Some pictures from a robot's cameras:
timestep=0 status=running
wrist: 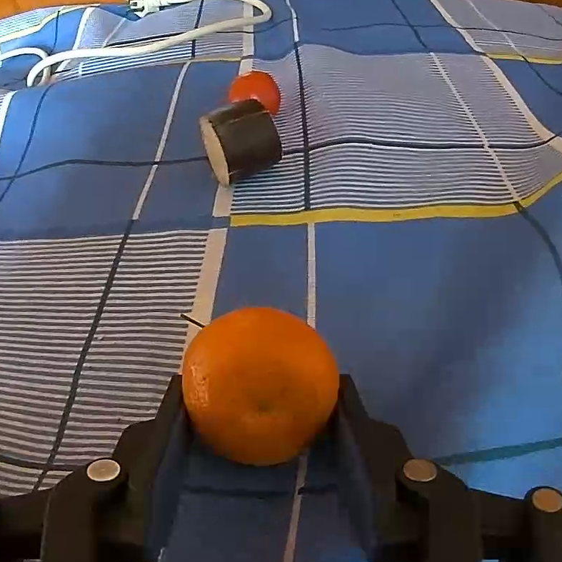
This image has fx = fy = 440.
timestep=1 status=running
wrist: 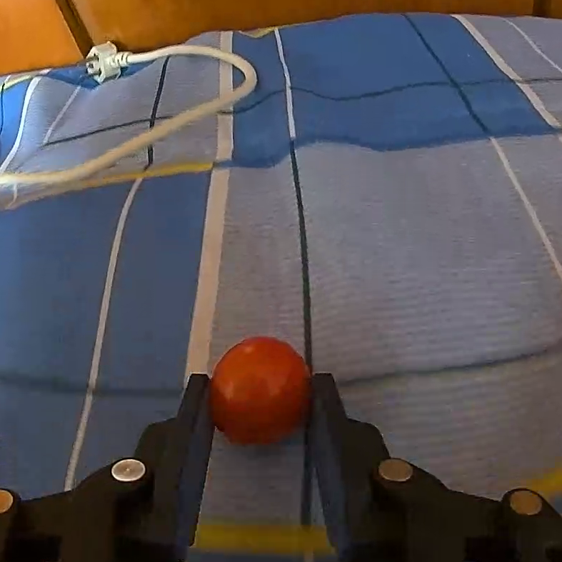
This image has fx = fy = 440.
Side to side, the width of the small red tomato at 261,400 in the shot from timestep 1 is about 25 mm.
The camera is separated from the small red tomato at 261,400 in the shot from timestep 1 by 104 mm.
